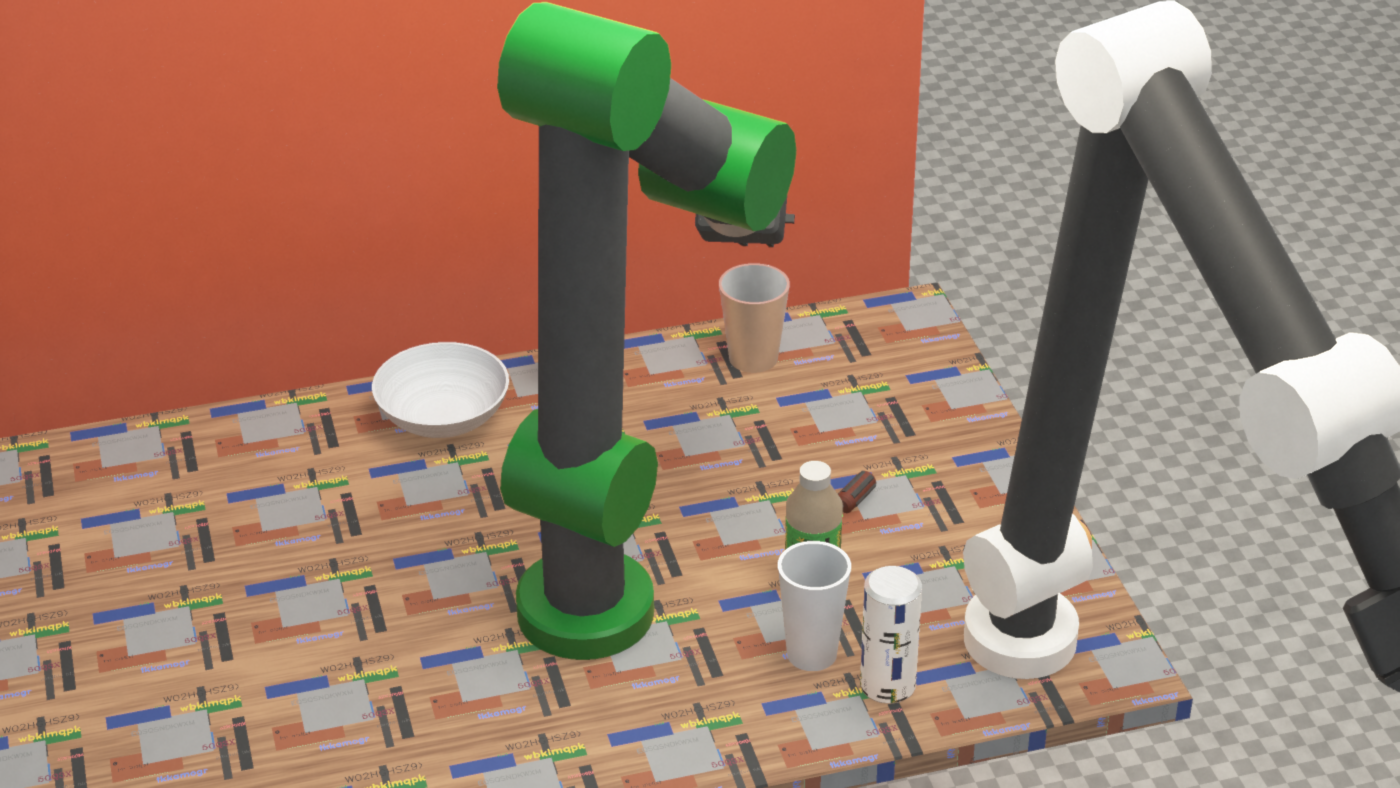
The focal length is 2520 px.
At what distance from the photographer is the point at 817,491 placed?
96.18 inches

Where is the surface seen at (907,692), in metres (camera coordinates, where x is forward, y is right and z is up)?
(2.383, 0.196, -0.282)

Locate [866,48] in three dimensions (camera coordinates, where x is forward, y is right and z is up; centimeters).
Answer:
(286.9, 19.0, 39.3)

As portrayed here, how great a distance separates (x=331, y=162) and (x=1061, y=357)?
95.7 centimetres

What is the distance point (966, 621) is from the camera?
7.983ft

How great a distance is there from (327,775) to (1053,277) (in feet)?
2.641

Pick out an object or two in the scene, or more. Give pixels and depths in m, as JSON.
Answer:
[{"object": "cup", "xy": [813, 602], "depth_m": 2.359}, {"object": "screwdriver", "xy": [857, 490], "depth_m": 2.606}]

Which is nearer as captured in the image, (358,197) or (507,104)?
(507,104)

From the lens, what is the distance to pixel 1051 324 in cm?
216.3

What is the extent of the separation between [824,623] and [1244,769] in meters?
1.234

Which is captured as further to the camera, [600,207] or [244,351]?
[244,351]

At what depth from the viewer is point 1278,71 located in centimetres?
487.8

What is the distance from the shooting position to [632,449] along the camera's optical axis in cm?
233.3

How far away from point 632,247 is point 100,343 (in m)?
0.616

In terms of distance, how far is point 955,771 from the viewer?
3.408 m

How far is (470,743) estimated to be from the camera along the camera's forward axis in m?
2.351

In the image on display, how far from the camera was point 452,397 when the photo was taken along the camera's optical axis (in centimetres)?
276.4
